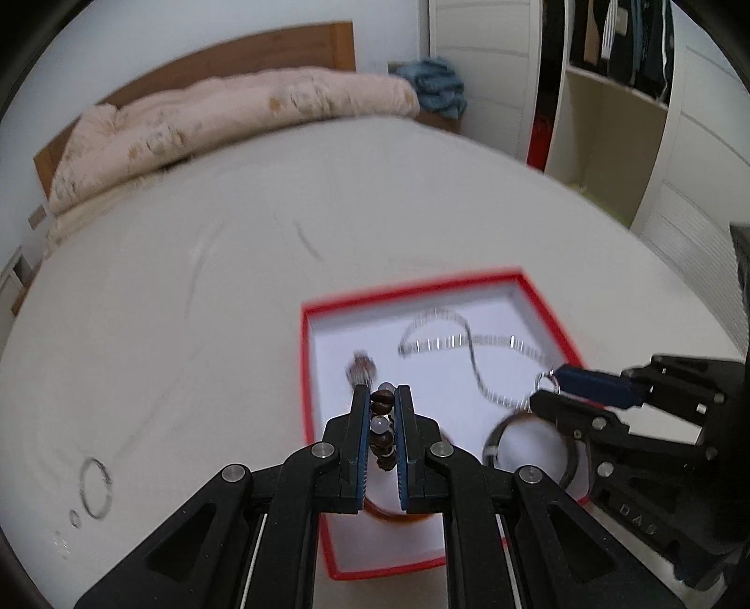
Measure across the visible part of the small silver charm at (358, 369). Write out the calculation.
True span ~ 2.3 cm
Endpoints: (347, 369), (376, 371)
Span in pixels = sqrt((376 - 347)**2 + (371 - 369)**2) = 29 px
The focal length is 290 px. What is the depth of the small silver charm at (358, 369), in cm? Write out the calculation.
Depth = focal length * true span / span in pixels = 290 * 2.3 / 29 = 23.0 cm
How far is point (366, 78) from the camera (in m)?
0.849
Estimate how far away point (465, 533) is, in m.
0.048
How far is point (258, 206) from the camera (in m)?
0.440
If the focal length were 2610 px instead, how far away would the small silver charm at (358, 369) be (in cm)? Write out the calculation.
Depth = focal length * true span / span in pixels = 2610 * 2.3 / 29 = 207.0 cm
